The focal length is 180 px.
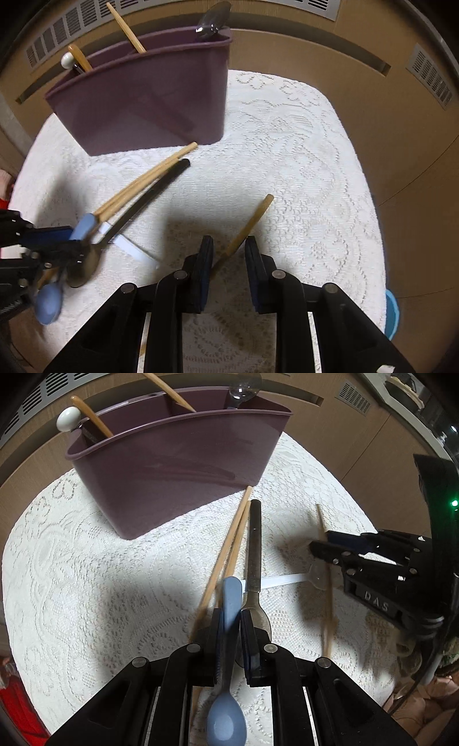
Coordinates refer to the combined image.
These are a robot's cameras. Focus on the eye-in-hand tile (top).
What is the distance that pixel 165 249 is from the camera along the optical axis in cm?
12.7

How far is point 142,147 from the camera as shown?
167 millimetres

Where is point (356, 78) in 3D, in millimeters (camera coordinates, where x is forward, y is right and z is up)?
(204, 232, 211)

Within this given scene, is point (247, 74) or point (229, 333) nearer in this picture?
point (229, 333)

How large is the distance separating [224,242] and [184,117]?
0.109m

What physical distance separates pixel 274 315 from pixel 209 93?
177mm

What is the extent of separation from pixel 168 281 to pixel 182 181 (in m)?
0.098

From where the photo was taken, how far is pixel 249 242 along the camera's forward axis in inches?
4.37

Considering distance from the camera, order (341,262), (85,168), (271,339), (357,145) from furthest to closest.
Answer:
(357,145), (85,168), (341,262), (271,339)

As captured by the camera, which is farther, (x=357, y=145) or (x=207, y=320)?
(x=357, y=145)

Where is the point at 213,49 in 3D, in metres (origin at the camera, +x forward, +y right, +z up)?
(0.086, -0.010, 0.093)

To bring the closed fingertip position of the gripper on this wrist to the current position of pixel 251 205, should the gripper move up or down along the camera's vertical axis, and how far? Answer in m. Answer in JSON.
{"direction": "up", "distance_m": 0.027}

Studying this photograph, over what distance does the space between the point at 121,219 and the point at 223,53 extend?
15.3cm

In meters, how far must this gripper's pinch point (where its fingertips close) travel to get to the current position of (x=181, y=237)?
0.039

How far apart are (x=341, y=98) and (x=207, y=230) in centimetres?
33.8

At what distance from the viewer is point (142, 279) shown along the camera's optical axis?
0.378ft

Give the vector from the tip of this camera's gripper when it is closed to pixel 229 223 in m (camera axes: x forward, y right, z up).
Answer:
(0.010, -0.001, 0.013)

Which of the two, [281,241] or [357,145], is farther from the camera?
[357,145]

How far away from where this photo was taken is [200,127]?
15.2 centimetres

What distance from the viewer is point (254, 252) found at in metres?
0.099

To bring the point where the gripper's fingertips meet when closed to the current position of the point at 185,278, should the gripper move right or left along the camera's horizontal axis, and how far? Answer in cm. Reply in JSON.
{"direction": "left", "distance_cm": 2.1}

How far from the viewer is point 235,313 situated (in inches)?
4.25

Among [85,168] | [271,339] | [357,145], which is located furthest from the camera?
[357,145]

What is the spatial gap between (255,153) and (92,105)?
16.3 cm

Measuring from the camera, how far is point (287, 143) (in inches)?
7.03

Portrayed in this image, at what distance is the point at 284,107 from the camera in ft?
0.676

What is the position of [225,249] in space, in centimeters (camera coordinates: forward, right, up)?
(13.0, -0.3, -4.2)
